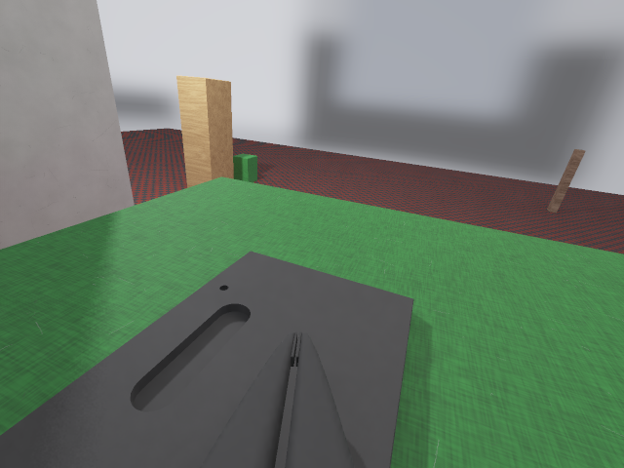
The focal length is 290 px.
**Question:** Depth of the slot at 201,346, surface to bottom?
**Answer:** 0.7 centimeters

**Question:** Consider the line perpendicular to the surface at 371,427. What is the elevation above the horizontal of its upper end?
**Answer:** 90 deg

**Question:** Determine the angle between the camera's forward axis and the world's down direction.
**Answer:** 65 deg

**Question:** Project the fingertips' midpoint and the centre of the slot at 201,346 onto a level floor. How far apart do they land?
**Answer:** 5.5 centimeters

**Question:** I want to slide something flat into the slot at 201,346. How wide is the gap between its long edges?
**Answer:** 2.2 centimeters

